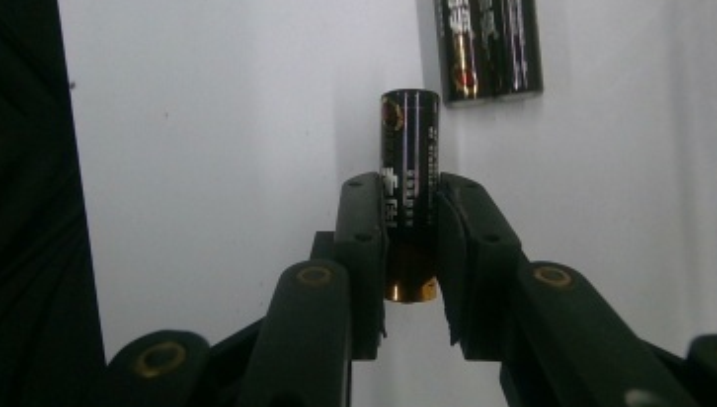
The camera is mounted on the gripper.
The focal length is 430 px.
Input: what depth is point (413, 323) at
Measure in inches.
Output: about 5.2in
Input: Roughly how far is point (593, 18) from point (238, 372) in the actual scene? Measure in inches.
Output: about 5.3in
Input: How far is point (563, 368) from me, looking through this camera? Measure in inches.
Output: about 2.2in
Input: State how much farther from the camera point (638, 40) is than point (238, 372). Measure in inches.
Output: about 2.3in
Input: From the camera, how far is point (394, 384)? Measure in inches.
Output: about 5.3in
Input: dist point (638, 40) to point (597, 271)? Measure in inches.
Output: about 2.8in
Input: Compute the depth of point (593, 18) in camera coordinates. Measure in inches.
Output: about 5.0in
